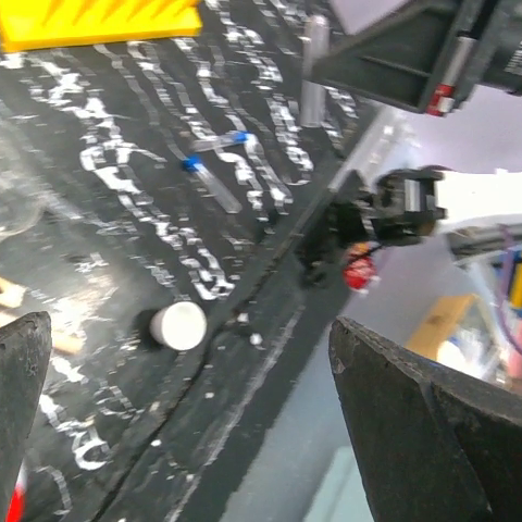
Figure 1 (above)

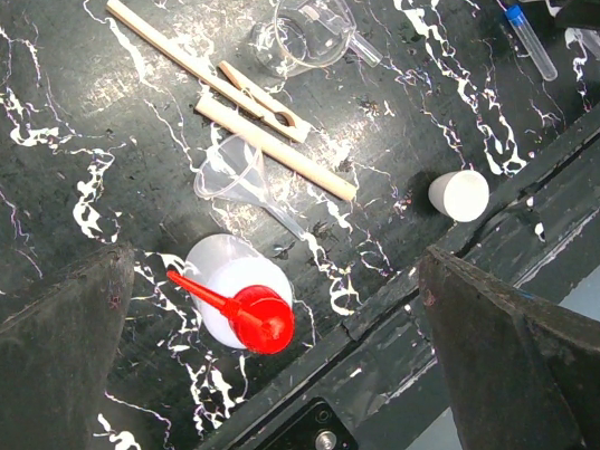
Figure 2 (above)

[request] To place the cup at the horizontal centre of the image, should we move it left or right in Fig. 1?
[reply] right
